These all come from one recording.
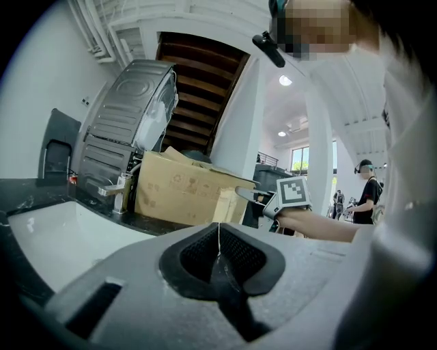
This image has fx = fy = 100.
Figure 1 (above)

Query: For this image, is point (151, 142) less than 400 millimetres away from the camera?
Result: No
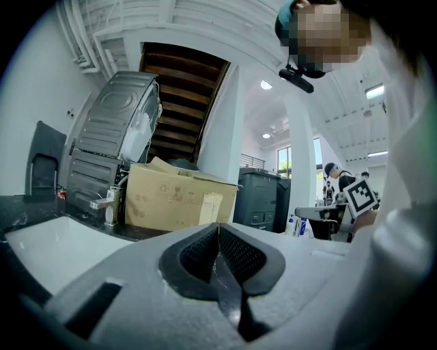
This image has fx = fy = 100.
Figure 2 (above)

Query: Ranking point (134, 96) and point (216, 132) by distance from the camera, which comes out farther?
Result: Point (216, 132)
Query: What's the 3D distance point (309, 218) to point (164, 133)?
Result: 2346 millimetres
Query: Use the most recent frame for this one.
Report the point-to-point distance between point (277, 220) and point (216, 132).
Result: 1443 millimetres
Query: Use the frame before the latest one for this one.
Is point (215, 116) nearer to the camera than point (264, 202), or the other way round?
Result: Point (264, 202)
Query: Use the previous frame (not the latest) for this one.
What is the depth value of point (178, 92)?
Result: 1059 millimetres
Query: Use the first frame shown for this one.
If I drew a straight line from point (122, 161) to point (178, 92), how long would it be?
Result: 1070 millimetres
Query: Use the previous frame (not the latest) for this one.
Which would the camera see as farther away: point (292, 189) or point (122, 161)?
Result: Point (122, 161)
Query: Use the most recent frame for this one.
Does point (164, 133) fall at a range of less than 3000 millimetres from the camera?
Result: Yes
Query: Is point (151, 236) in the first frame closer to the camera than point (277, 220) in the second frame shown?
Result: Yes
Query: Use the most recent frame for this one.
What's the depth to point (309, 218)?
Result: 185 millimetres
